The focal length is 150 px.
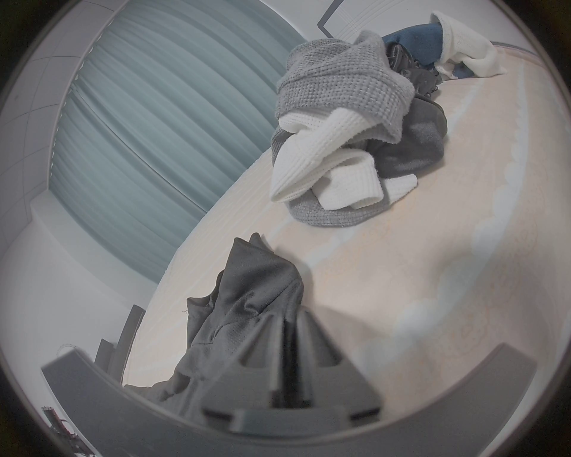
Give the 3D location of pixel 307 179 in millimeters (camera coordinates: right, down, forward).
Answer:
(16, -34, 104)

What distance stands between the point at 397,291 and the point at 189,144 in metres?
1.513

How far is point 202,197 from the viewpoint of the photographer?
52.85 inches

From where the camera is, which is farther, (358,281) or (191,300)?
(191,300)

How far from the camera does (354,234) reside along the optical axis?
0.345 ft

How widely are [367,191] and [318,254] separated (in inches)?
2.29

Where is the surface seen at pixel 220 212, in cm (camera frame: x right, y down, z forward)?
(-25.7, -6.4, 59.0)

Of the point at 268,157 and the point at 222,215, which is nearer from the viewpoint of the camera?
the point at 222,215

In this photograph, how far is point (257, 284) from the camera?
0.379ft

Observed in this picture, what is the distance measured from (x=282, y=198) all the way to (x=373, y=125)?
0.084 meters

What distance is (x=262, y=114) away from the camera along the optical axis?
1044mm

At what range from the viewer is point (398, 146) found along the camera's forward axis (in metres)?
0.078

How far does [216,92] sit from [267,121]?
480 millimetres

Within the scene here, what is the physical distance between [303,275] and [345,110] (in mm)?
110

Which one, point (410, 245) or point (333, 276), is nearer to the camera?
point (410, 245)

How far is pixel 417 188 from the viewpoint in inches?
3.37

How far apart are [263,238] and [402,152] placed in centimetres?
16.8

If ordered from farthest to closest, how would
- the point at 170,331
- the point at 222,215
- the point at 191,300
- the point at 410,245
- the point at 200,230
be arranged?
the point at 200,230 → the point at 222,215 → the point at 170,331 → the point at 191,300 → the point at 410,245

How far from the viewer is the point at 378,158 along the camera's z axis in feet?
0.299

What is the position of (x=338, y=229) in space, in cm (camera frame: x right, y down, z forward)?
(4.2, 0.1, 11.8)

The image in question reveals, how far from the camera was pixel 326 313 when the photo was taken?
8.3cm

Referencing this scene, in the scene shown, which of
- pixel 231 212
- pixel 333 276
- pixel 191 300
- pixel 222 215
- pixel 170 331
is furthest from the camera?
pixel 222 215

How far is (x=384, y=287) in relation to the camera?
0.230ft
